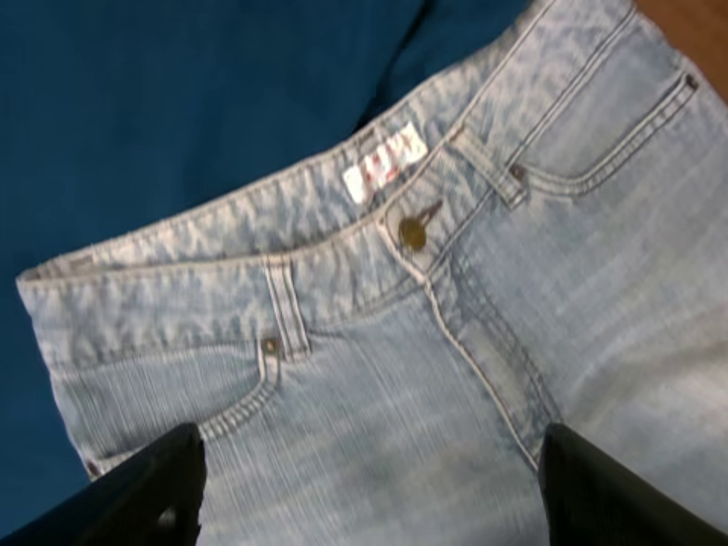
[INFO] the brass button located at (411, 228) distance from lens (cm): 26.2
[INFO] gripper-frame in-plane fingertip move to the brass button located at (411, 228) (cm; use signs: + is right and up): 1.9, -2.1
